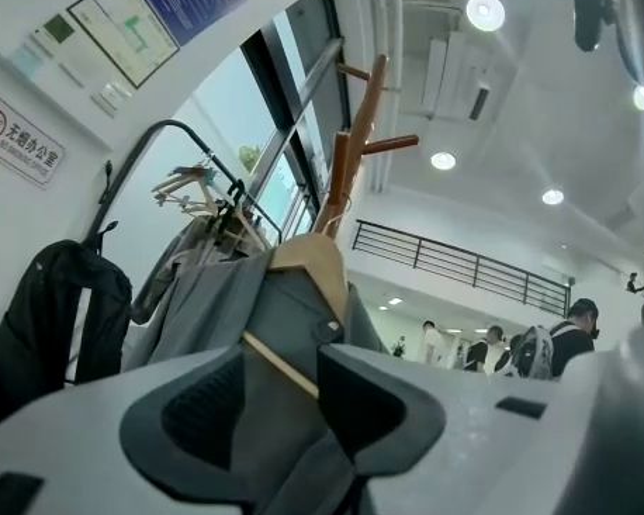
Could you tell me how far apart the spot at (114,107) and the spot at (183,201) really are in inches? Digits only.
14.3
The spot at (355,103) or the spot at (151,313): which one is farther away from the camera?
spot at (355,103)
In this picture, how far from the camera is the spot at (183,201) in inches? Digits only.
23.9
